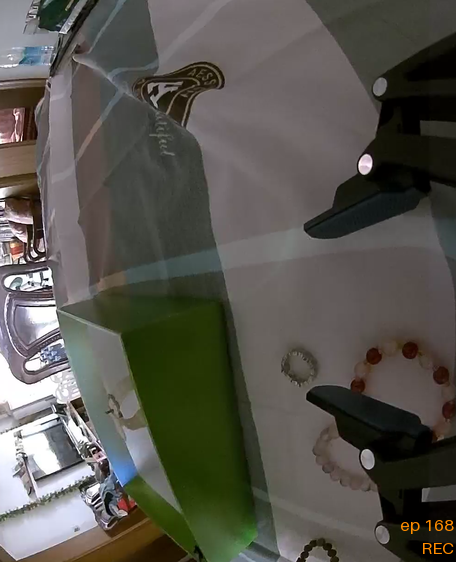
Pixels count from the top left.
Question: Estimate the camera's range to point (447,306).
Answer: 9.3 cm

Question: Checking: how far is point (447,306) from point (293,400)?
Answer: 10.9 cm

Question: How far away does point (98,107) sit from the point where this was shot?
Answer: 29.4 cm

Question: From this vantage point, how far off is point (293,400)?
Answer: 16.3 cm

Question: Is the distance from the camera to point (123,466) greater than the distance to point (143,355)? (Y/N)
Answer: Y

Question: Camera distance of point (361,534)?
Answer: 13.2 cm

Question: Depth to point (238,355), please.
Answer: 19.0 cm

